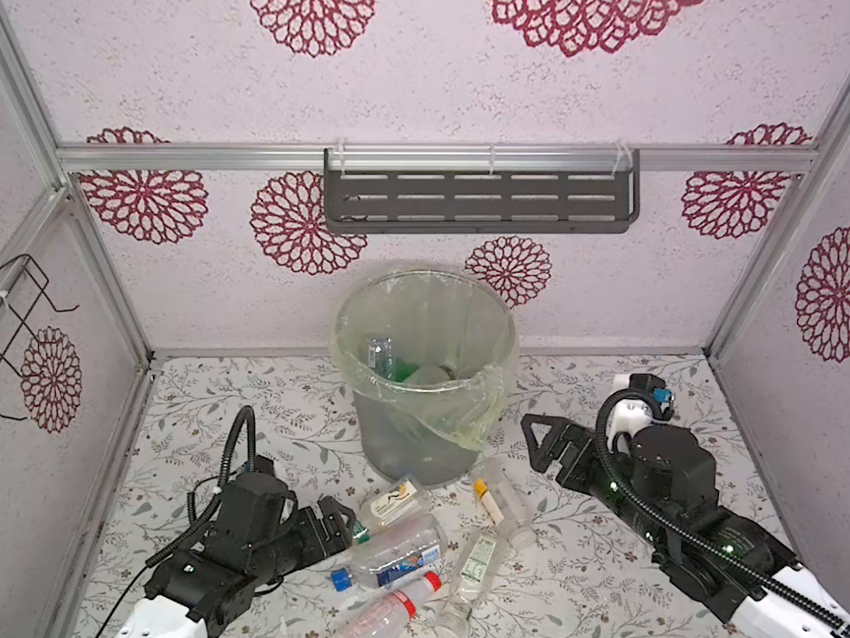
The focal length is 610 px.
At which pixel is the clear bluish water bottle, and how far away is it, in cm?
(381, 351), 93.7 cm
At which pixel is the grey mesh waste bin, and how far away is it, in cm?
(425, 354), 105.6 cm
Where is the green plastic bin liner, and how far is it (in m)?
(438, 350), 1.054 m
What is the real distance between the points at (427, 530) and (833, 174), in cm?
84.7
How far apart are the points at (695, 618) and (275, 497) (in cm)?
65.8
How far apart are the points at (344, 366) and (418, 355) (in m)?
0.26
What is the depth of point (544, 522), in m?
0.99
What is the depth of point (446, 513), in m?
1.00
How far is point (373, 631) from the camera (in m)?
0.83
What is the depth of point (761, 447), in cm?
114.6
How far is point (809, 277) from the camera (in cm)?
101.4
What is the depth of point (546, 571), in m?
0.94
